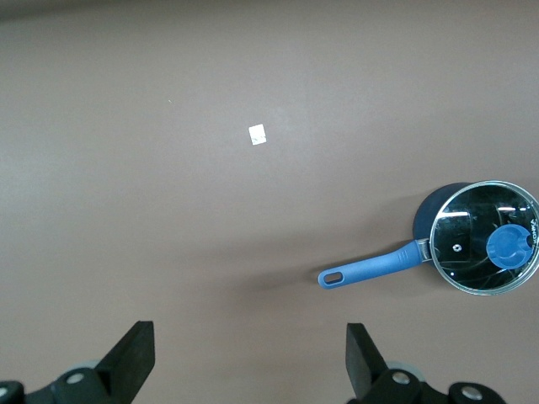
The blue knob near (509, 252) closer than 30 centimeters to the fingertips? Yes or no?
no
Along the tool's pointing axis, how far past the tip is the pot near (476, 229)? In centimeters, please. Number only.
31.1
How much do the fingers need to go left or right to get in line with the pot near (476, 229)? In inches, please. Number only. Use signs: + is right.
12.1
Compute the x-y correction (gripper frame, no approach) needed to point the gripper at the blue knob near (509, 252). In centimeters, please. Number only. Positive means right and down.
32.8, 2.3
